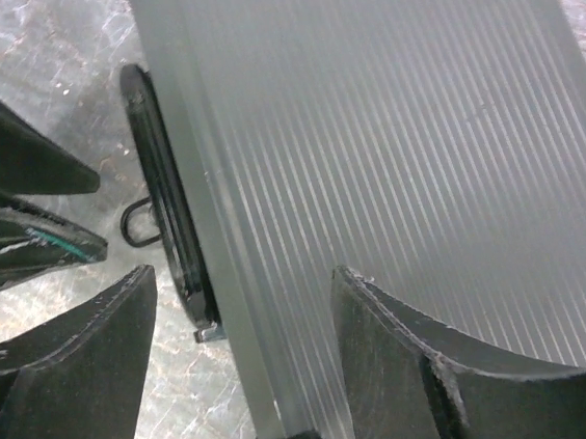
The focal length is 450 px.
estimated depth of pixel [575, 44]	22.8 centimetres.
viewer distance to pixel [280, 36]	21.0 centimetres.
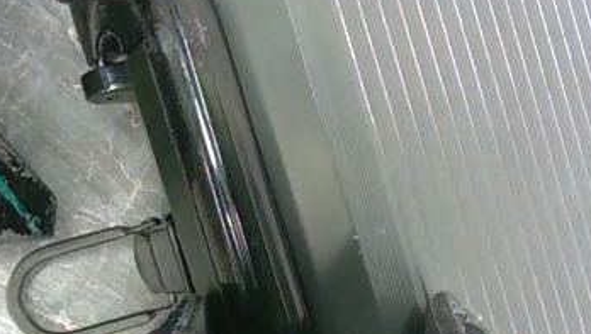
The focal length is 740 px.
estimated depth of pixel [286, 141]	13.9 centimetres.
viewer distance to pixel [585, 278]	16.8 centimetres.
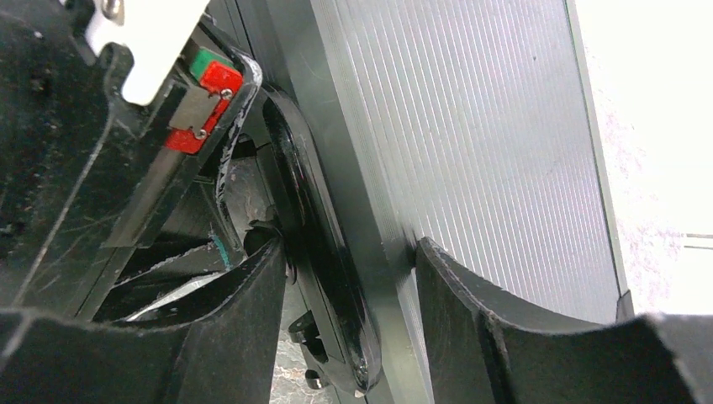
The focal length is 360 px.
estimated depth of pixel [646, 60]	44.0 centimetres.
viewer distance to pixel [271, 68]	13.6 centimetres.
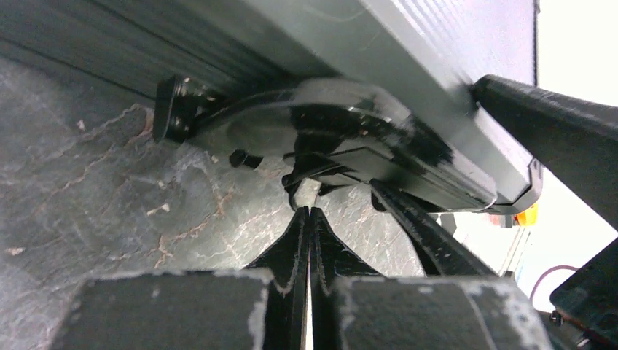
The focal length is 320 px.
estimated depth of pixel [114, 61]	8.5 centimetres.
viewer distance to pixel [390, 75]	8.4 centimetres.
